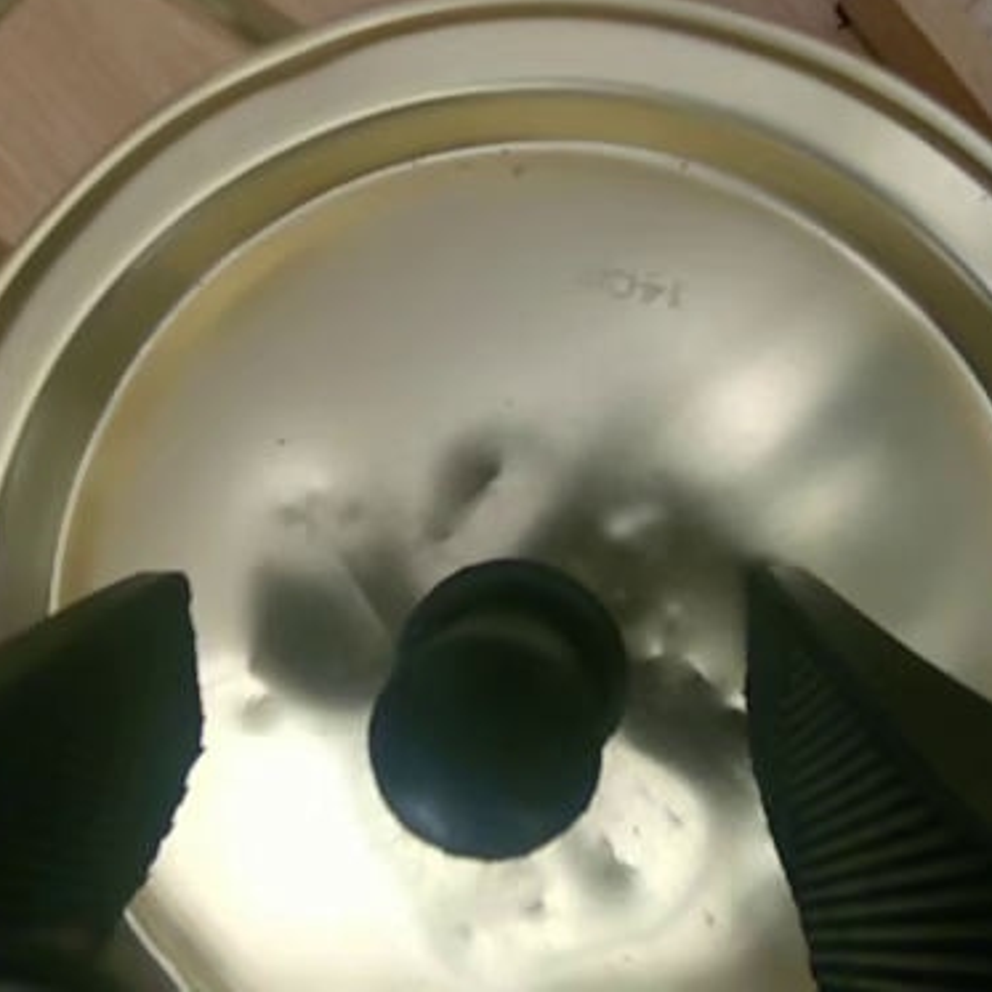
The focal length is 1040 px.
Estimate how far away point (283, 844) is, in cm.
13.4
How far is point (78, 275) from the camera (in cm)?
13.5
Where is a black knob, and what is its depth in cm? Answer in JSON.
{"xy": [498, 706], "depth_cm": 10.1}
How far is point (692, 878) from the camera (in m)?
0.13
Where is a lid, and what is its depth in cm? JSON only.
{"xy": [618, 288], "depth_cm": 13.3}
